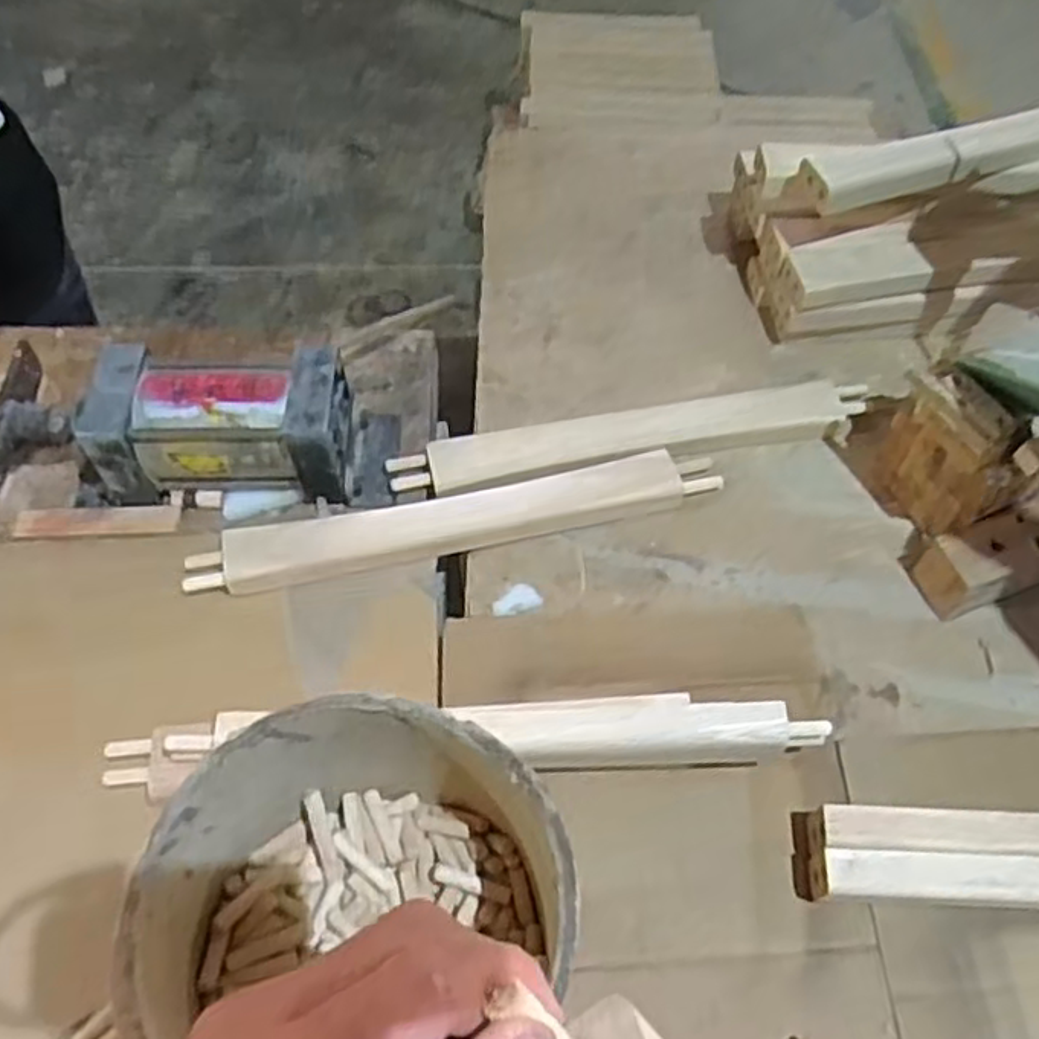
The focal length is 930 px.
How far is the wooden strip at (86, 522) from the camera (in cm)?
74.7
